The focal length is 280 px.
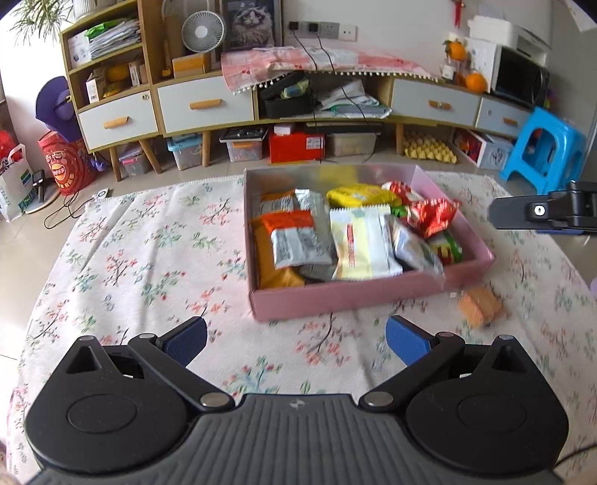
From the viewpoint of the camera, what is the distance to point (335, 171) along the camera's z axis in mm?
360

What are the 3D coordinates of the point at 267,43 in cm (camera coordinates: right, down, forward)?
(-12.1, -90.8, 94.4)

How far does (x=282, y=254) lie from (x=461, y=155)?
1.459 m

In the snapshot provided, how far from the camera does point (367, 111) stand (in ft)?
3.134

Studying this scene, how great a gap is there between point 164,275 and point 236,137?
894 millimetres

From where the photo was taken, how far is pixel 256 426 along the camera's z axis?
51mm

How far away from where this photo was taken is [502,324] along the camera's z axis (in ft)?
0.753

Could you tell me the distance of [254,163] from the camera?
111.1cm

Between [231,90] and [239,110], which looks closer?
[231,90]

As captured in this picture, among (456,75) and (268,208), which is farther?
(456,75)

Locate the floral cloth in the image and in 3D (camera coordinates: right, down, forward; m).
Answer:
(149, 261), at (-0.168, 0.009, 0.289)

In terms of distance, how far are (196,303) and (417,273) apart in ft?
0.673

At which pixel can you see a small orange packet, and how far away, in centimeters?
[480, 308], 22.5 centimeters

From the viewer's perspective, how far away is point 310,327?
237mm

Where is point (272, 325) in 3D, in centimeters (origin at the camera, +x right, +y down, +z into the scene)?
(-2.1, 6.3, 23.8)

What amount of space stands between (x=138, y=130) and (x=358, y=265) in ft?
3.561

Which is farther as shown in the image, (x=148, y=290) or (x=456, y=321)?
(x=148, y=290)

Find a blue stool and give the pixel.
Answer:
[541, 149]

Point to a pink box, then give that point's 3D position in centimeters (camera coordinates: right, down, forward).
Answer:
(351, 299), at (4.8, 3.9, 23.5)

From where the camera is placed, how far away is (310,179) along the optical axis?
0.363 meters

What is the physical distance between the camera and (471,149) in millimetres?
1186
